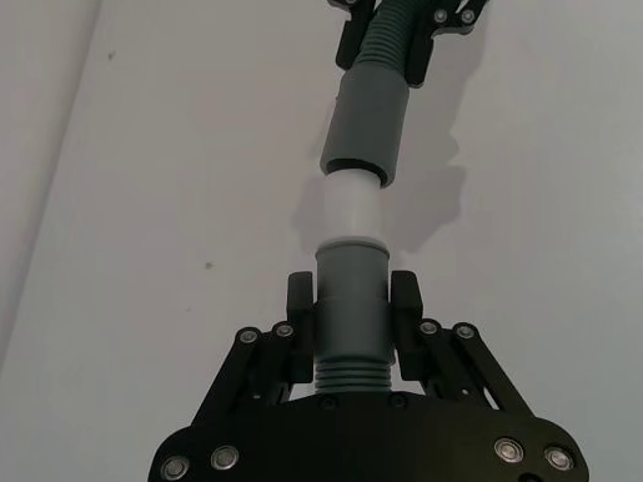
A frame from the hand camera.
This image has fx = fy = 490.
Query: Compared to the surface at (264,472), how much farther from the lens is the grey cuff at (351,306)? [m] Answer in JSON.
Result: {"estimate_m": 0.056}
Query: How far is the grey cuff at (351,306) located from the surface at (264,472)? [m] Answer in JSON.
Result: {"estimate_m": 0.063}
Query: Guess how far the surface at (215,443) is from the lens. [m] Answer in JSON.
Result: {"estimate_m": 0.094}
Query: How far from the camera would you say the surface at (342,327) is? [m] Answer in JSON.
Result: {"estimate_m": 0.142}
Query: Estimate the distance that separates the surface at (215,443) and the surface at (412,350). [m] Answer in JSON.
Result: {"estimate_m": 0.063}
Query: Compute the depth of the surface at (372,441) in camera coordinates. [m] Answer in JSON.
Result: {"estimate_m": 0.094}
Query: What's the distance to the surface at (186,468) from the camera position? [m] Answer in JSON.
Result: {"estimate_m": 0.090}
